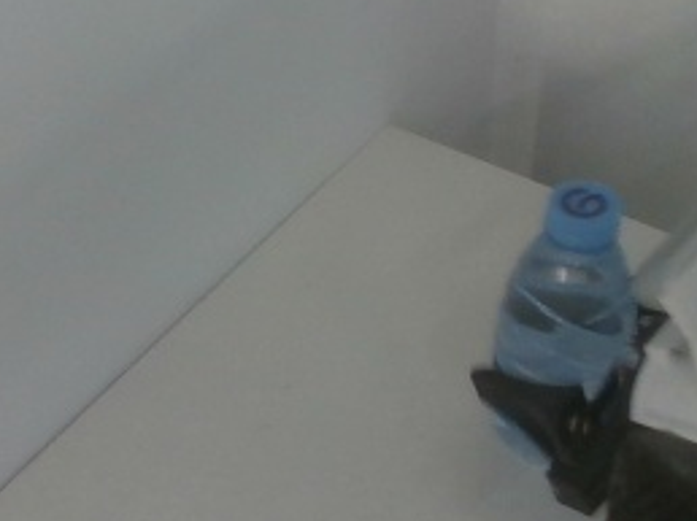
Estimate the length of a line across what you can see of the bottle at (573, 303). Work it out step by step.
True size ≈ 9.5 cm
Edges: (550, 385), (606, 187)
Apparent size = sqrt((606 - 550)^2 + (385 - 187)^2) = 206 px
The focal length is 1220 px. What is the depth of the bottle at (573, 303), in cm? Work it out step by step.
Depth = focal length * true size / apparent size = 1220 * 9.5 / 206 = 56.3 cm
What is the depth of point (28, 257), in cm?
61.5
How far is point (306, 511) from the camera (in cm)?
63.8
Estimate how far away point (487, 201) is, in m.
0.78
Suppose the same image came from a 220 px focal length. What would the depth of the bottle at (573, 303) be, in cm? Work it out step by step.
Depth = focal length * true size / apparent size = 220 * 9.5 / 206 = 10.1 cm
